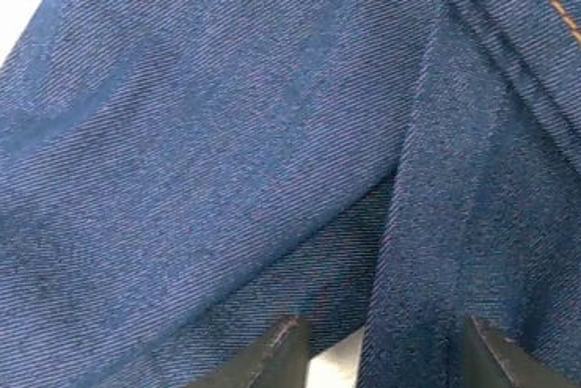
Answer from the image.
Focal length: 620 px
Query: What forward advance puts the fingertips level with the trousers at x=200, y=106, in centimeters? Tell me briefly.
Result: Approx. 3.3 cm.
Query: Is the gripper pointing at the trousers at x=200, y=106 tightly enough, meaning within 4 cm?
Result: no
